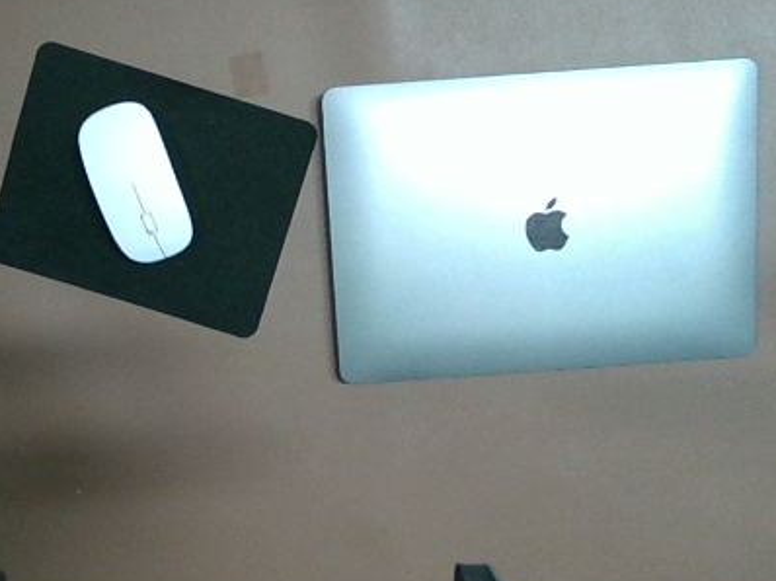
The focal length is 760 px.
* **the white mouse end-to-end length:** 11.2 centimeters
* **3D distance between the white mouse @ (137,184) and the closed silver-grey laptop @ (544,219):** 28.6 centimeters
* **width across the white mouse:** 5.6 centimeters
